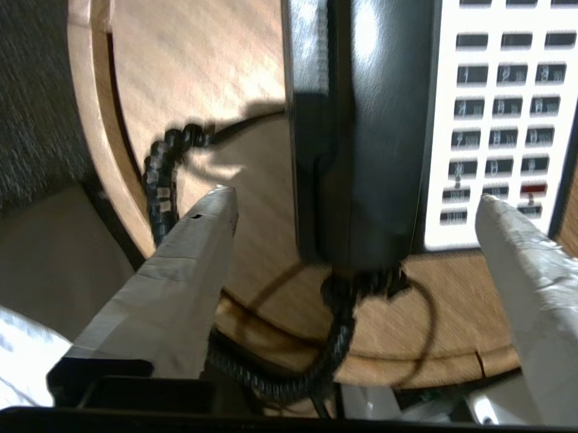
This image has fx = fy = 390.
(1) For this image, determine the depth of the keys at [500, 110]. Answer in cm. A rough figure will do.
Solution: 18 cm
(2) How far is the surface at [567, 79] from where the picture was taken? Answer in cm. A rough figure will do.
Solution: 18 cm
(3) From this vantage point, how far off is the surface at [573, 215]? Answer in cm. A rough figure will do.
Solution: 24 cm
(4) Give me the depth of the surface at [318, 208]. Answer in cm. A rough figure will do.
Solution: 19 cm
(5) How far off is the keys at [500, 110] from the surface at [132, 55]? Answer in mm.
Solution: 187 mm
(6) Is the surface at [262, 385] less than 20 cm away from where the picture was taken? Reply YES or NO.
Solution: NO
